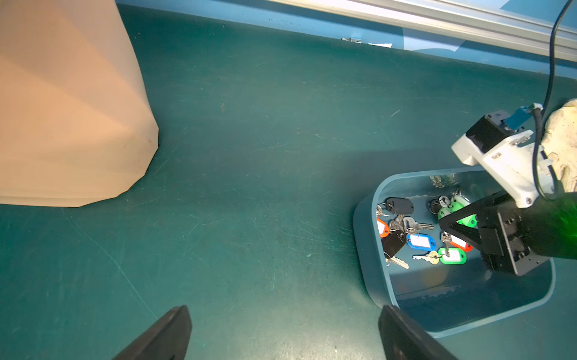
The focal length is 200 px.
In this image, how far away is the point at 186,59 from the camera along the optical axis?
0.950 ft

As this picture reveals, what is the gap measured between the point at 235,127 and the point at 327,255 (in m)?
0.203

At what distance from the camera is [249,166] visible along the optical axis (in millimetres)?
270

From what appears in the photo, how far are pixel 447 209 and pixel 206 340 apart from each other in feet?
1.197

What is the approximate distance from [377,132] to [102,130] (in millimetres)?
335

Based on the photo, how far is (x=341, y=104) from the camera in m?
0.324

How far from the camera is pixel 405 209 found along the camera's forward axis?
29.4cm

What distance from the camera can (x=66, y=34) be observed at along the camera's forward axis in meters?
0.097

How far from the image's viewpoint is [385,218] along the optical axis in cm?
29.0

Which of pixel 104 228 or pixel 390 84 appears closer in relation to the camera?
pixel 104 228

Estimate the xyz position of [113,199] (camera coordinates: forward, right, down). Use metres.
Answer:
(0.228, -0.195, 0.010)

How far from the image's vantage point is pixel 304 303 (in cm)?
24.3

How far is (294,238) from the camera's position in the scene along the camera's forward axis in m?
0.259

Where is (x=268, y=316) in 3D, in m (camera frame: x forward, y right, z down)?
(0.232, -0.020, 0.137)

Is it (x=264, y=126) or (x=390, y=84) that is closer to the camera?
(x=264, y=126)

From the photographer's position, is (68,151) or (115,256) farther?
(115,256)

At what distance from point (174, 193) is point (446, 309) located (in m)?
0.361

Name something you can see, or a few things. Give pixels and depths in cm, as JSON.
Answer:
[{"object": "peach flower pot", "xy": [69, 109], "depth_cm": 11.2}, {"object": "box", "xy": [368, 249], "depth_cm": 23.5}]
